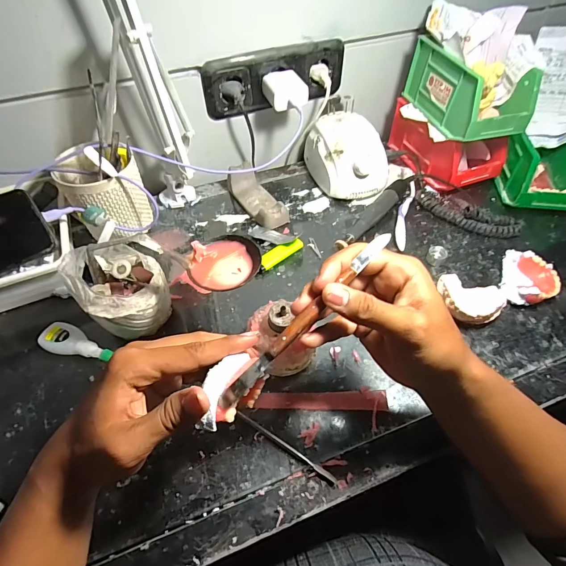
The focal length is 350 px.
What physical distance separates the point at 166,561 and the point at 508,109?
660 millimetres

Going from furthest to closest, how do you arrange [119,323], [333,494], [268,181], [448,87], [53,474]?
[268,181], [448,87], [119,323], [333,494], [53,474]

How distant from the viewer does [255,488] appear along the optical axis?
0.321 metres

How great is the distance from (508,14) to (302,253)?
0.430 m

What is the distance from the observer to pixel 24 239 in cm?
40.1

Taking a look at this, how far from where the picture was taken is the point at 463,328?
41.9 centimetres

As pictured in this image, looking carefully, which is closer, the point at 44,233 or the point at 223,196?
the point at 44,233

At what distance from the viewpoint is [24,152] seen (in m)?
0.649

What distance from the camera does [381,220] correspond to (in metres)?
0.526

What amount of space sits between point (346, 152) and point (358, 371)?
32.1 cm

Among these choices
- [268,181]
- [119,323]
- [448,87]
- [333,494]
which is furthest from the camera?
[268,181]

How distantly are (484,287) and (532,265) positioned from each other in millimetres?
74

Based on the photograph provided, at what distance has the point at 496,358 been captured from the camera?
39.2 cm

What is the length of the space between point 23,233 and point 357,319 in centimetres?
38.7

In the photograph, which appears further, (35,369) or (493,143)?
(493,143)

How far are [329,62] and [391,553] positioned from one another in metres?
0.627

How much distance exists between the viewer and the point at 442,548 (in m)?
0.438

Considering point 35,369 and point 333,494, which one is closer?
point 333,494

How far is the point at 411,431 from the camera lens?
0.352 m

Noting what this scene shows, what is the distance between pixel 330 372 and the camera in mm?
385

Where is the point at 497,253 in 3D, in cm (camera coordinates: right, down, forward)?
(29.4, -4.0, 48.3)

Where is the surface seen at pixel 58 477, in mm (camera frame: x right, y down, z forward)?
(-146, 127, 230)

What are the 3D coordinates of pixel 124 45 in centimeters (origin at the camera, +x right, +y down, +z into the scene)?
(-17.2, -25.7, 38.3)
